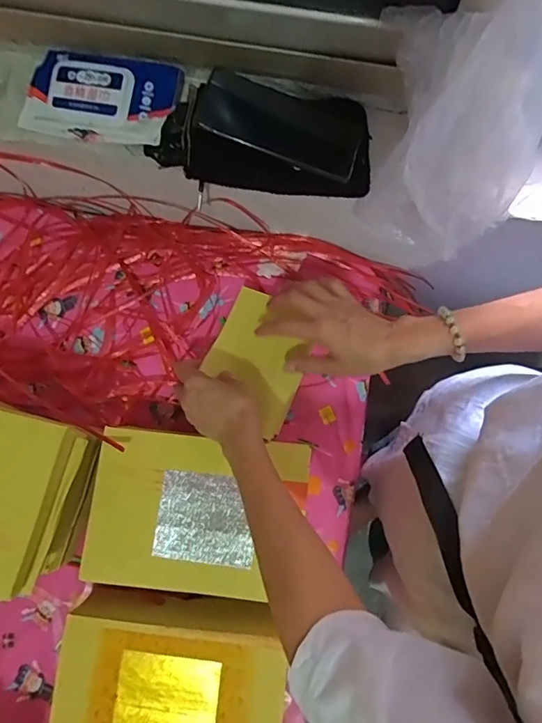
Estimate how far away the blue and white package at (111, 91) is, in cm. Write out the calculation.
Opposite edges: (27, 90), (175, 107)
Physical size ≈ 16.4 cm
Size in pixels = √((175 − 27)² + (107 − 90)²) = 149 px
Focal length ≈ 470 px
Distance = focal length × physical size ÷ size in pixels = 470 × 16.4 ÷ 149 = 51.7 cm
